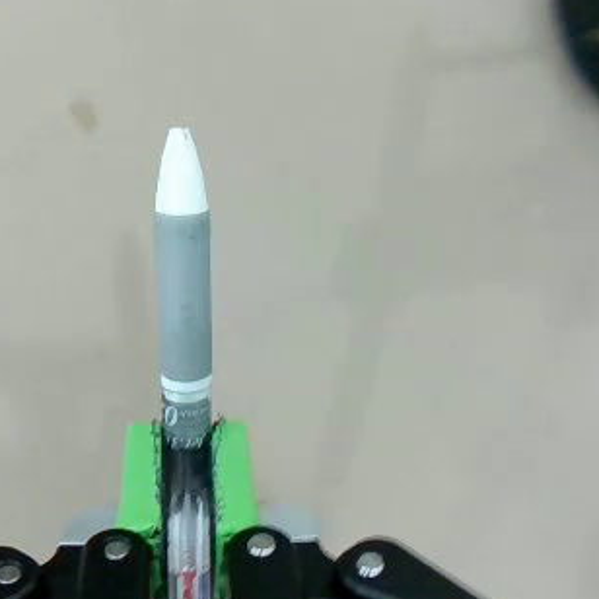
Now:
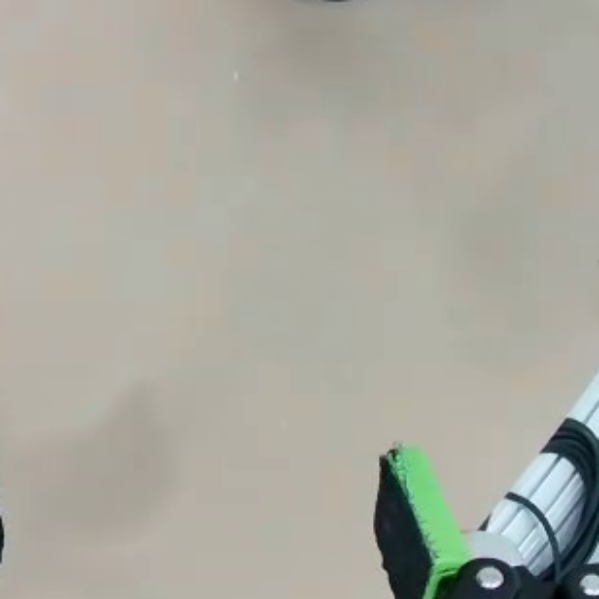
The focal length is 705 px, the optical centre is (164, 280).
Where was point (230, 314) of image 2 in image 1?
[502, 510]
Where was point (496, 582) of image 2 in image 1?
on the gripper
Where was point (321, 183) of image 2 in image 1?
out of view
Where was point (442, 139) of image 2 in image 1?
out of view
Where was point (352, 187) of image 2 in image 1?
out of view
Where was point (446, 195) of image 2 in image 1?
out of view
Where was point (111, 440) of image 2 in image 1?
out of view
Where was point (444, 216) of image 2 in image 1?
out of view
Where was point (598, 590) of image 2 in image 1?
on the gripper
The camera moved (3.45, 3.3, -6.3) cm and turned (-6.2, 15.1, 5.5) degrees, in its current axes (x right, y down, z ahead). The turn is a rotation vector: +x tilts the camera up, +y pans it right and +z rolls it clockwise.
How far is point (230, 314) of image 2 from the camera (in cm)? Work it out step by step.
Match in image 1: (502, 510)
Lens distortion: too large to triangulate
Depth by eye ≈ 32.4 cm
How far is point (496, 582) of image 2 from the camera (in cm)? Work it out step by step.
Match in image 1: it moves with the camera, so can't triangulate
Depth by eye ≈ 9.1 cm
